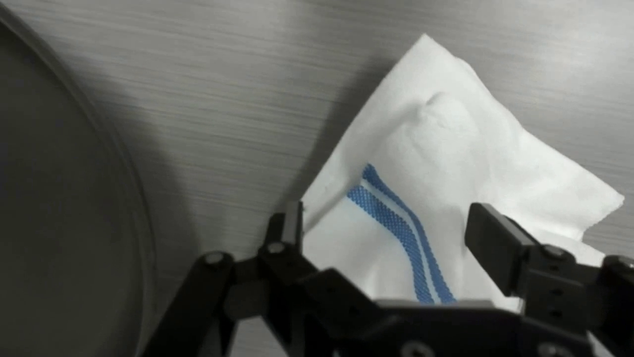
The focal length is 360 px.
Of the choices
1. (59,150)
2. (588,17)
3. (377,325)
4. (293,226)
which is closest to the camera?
(377,325)

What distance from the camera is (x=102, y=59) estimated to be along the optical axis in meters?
0.221

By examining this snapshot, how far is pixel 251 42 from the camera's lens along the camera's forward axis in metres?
0.218

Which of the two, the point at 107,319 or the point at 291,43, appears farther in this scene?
the point at 107,319

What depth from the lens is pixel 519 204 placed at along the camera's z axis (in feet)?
0.645

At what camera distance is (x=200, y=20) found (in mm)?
216

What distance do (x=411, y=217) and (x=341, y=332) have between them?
0.398ft

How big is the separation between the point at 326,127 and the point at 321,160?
21 mm

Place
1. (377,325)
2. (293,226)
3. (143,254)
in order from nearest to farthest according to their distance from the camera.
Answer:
(377,325) → (293,226) → (143,254)

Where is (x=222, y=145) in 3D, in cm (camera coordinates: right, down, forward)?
(-6.0, -2.2, 22.9)

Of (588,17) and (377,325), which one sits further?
(588,17)

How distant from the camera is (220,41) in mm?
218

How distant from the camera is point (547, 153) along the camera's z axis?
0.195m

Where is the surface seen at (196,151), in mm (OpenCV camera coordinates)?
(-77, -18, 230)

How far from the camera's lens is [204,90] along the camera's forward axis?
8.80 inches

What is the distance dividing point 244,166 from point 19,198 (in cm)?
15.5

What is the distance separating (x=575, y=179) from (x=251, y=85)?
0.628 feet

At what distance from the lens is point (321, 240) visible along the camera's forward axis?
0.204m

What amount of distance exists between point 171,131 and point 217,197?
5.0 cm

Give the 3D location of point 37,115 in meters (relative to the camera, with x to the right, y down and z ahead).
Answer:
(-0.177, -0.040, 0.230)

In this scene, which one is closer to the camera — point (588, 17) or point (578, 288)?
point (578, 288)

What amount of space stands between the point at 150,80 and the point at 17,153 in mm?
103

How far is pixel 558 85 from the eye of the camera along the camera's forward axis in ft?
0.710
